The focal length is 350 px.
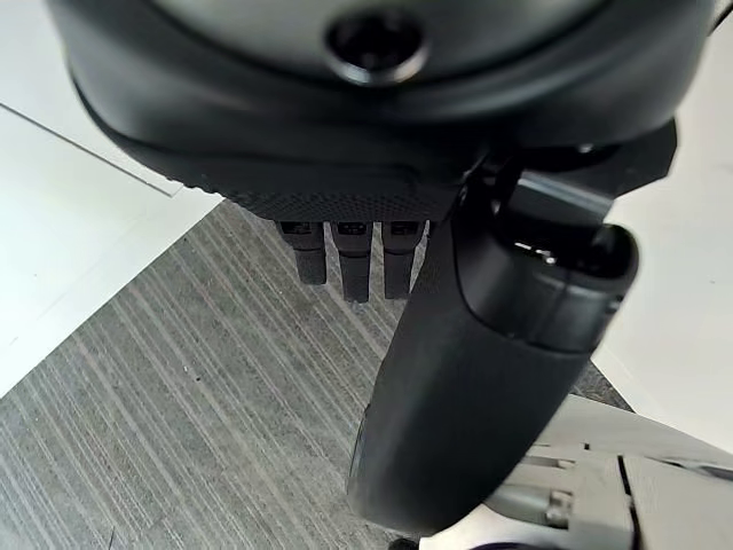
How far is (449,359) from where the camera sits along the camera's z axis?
2.61 inches

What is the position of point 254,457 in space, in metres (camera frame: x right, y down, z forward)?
(-0.210, 0.277, 0.568)

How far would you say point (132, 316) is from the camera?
610 millimetres

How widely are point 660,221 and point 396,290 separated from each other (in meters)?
0.259

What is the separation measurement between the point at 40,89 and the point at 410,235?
0.461m

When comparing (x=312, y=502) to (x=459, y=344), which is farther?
(x=312, y=502)

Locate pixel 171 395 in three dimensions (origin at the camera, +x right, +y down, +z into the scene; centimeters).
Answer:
(-36.0, 18.2, 59.0)

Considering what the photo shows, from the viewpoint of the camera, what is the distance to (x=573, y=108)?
0.048 meters

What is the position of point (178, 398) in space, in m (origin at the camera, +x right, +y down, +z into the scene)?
(-0.348, 0.186, 0.589)

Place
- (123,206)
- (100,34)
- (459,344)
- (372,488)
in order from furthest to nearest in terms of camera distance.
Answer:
(123,206), (372,488), (459,344), (100,34)

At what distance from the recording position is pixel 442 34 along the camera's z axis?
4.5 cm

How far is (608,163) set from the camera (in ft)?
0.177

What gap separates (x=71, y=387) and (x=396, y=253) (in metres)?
0.748

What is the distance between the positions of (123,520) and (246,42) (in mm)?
793

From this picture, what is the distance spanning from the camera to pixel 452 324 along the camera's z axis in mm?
64

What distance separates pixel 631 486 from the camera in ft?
0.268

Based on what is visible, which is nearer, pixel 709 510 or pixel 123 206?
pixel 709 510

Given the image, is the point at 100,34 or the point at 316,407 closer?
the point at 100,34

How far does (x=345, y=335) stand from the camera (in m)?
0.578

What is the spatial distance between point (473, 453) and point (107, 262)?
27.79 inches

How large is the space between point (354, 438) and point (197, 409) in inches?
10.61

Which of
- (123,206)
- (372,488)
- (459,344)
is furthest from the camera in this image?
(123,206)

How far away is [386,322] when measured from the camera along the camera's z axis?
0.574 m
